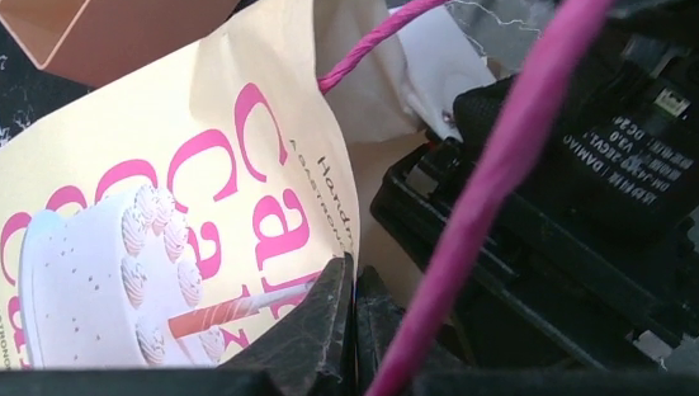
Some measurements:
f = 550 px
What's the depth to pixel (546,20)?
27.4 centimeters.
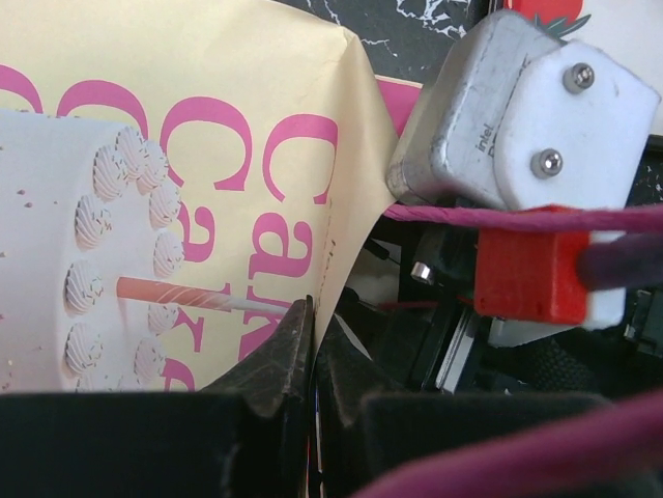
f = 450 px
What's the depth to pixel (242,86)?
16.7 centimeters.
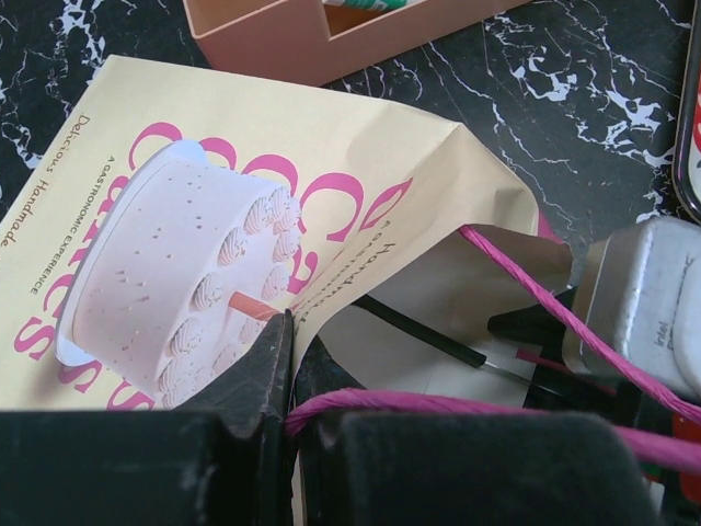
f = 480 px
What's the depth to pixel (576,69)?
33.9 centimeters.
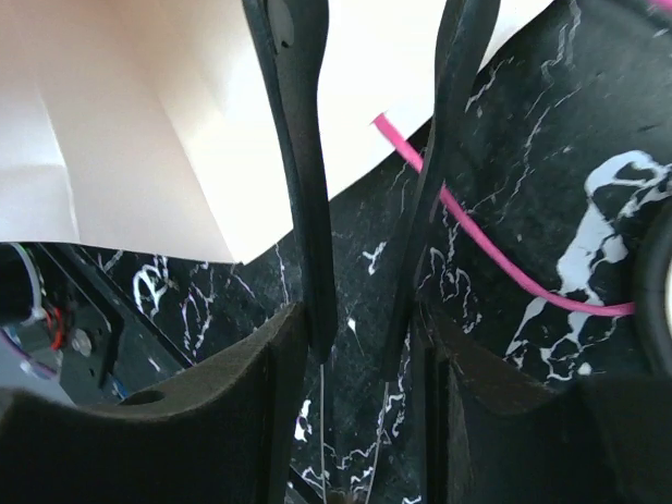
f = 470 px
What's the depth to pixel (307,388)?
23.7 centimeters.
